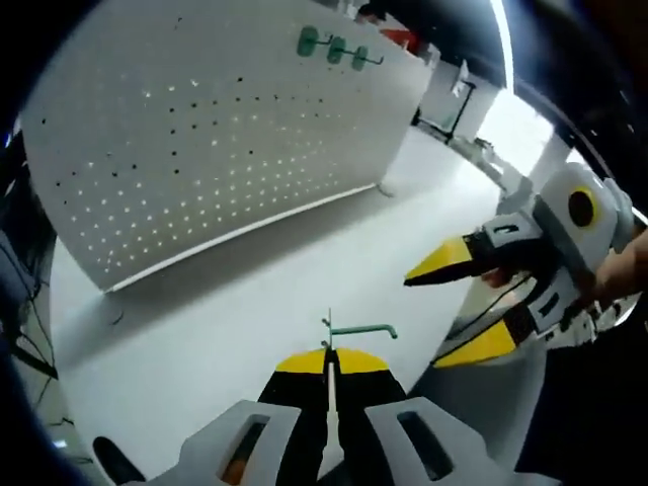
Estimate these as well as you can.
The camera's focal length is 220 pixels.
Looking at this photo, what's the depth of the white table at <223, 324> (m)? I'd say 0.254 m.
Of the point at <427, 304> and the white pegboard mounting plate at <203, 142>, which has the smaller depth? The white pegboard mounting plate at <203, 142>, by the look of it.
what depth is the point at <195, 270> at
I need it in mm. It's about 290 mm away.
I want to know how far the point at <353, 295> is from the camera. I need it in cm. 34.1 cm.
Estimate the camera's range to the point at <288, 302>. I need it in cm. The camera is 30.4 cm from the point at <288, 302>.
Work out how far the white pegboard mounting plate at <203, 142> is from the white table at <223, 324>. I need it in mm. Roughly 233 mm.
